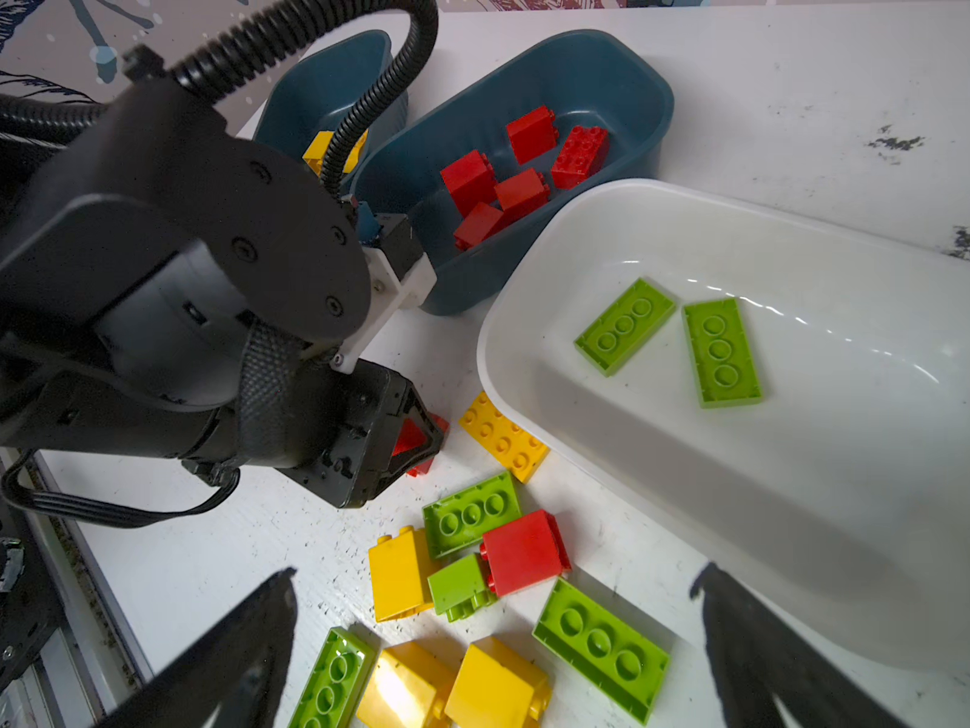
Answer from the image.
**Question:** can you tell me if the red plastic brick at pixel (524, 552) is down or up from the yellow lego at pixel (499, 435) in the picture?
**Answer:** down

**Question:** To get the red plastic brick at pixel (524, 552) over to the white container at pixel (884, 494), would it have to go right or left in the image?
**Answer:** right

**Question:** To line up with the green lego at pixel (581, 630), should the gripper slide right or left?
**Answer:** right

**Question:** With respect to the picture, does the white container at pixel (884, 494) head down or up to reach the green lego at pixel (581, 630)?
**Answer:** down

**Question:** From the camera's view, does the white container at pixel (884, 494) sit to the right or to the left of the yellow lego at pixel (499, 435)?
**Answer:** right

